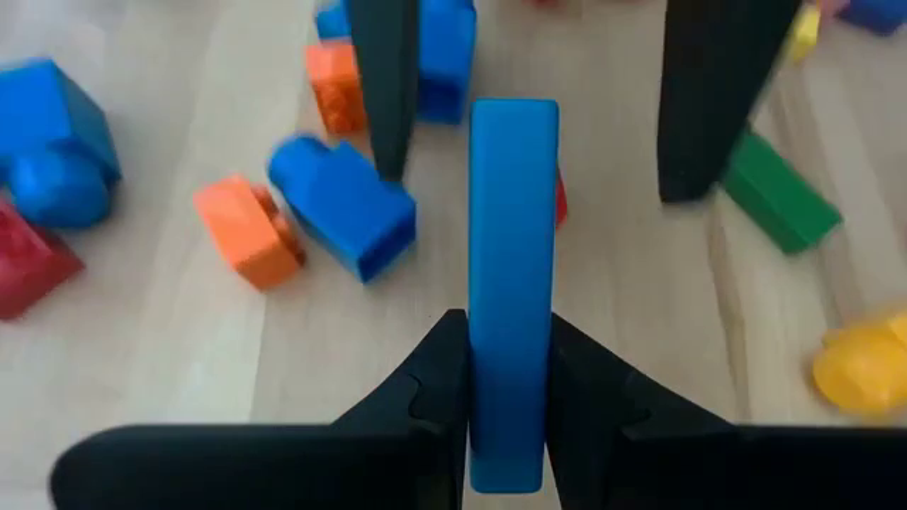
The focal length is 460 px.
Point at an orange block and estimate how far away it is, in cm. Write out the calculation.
Position in the image: (257, 241)
Endpoints: (223, 180), (278, 282)
Size in pixels = √((278 - 223)² + (282 - 180)²) = 116 px
Actual size ≈ 4.2 cm
Depth = focal length · actual size / size in pixels = 460 · 4.2 / 116 = 16.7 cm
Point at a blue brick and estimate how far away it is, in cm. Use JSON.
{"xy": [515, 122], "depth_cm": 7.7}
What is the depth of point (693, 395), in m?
0.18
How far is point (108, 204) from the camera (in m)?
0.18
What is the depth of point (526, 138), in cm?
7.8
